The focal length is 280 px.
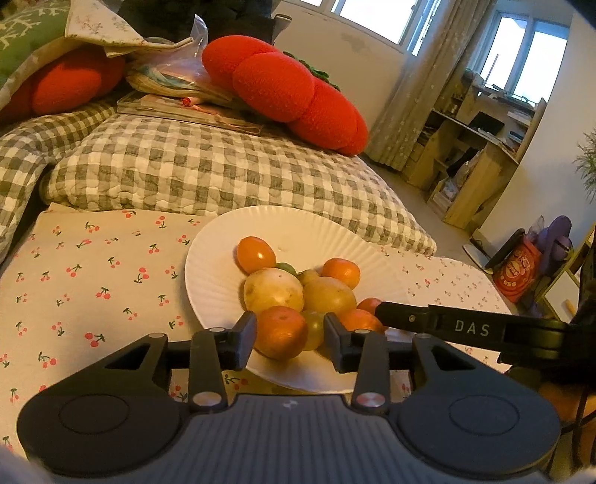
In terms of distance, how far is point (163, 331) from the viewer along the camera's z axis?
19.9 centimetres

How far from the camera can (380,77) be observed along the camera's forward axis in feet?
6.259

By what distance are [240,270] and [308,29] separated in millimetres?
2218

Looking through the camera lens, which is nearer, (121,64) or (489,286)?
(121,64)

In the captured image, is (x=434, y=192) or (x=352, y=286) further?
(x=434, y=192)

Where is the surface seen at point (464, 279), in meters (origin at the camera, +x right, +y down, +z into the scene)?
(0.334, 0.046, 0.452)

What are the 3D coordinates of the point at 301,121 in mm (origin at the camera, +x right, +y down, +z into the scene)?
(19, -210, 402)

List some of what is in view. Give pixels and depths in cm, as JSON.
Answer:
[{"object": "orange fruit", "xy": [281, 331], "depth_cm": 17.3}, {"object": "white fluted plate", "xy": [216, 260], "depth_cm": 23.1}, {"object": "cherry-print cloth", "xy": [75, 282], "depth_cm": 19.3}, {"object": "grey checked quilt", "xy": [186, 171], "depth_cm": 29.2}]

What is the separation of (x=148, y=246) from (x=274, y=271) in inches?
5.35

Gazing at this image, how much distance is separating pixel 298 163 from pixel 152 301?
268 millimetres

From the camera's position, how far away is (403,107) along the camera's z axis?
6.161 feet

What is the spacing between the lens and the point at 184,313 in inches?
8.62

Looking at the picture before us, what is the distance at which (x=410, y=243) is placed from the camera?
43.6cm

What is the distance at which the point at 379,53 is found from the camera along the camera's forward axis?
177.3 centimetres

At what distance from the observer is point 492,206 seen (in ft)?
5.569

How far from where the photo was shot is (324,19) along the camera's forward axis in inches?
61.32

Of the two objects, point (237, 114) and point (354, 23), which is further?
point (354, 23)

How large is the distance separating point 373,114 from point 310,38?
33.92 inches
